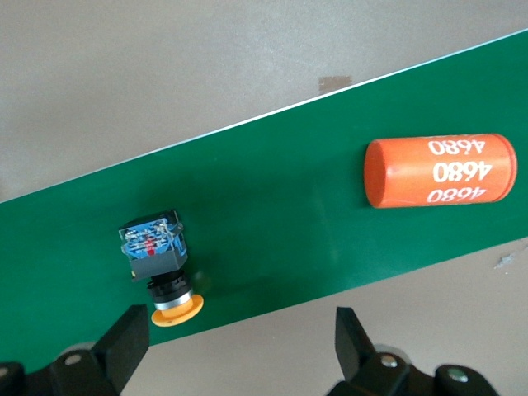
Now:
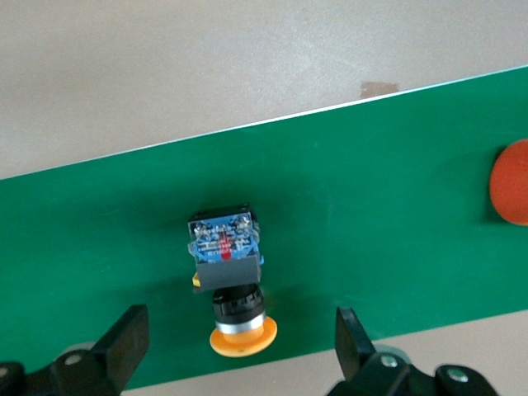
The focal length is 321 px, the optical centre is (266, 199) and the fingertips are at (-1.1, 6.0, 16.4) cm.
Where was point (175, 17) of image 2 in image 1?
[155, 41]
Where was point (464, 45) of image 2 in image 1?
[405, 36]
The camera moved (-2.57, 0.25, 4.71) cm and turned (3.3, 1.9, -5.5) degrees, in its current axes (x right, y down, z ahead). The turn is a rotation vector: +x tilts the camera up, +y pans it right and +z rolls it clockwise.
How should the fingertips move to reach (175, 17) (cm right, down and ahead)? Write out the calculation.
In image 1: (155, 41)
Lens distortion: small
Corrected for the turn = (155, 41) rotated by (-3.3, -1.9, 5.5) degrees = (161, 52)
Shift in y = 52 - 17 = 35 px
Pixels from centre = 52 - 199 = -147 px
Depth = (focal length × move down - pixels from centre × move ahead) / shift = (321 × 0.25 - (-147) × 4.71) / 35 = (80.25 - (-692.37)) / 35 = 772.62 / 35 = 22.1 cm
Right of the camera ≈ -6.3 cm
Down from the camera ≈ -12.7 cm
From the fingertips = (right, down, depth) - fingertips = (-6.3, -12.7, 22.1) - (-1.1, 6.0, 16.4) = (-5.2, -18.7, 5.7) cm
Would the fingertips close on that exact spot? no
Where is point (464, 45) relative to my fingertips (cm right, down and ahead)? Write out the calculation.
In image 1: (405, 36)
Lens distortion: small
Corrected for the turn = (405, 36) rotated by (-3.3, -1.9, 5.5) degrees = (403, 74)
Shift in x = 403 - 464 = -61 px
Pixels from centre = 403 - 266 = 137 px
Depth = (focal length × move right - pixels from centre × move ahead) / shift = (321 × (-2.57) - 137 × 4.71) / (-61) = (-824.97 - 645.27) / (-61) = -1470.24 / (-61) = 24.1 cm
Right of the camera ≈ 15.2 cm
Down from the camera ≈ -11.7 cm
From the fingertips = (right, down, depth) - fingertips = (15.2, -11.7, 24.1) - (-1.1, 6.0, 16.4) = (16.3, -17.7, 7.7) cm
Would the fingertips close on that exact spot? no
